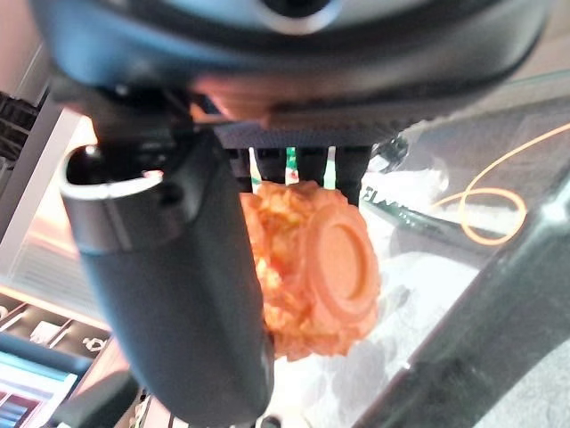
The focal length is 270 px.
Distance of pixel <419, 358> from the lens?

Its depth is about 25.7 centimetres.

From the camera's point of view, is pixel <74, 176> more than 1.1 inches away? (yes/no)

Yes

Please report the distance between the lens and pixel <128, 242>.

I'd say 4.9 centimetres.

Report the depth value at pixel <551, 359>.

Estimated at 17.1 centimetres.

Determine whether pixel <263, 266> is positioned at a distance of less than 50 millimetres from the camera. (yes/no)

No

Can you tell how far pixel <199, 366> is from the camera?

Estimated at 6.8 centimetres.

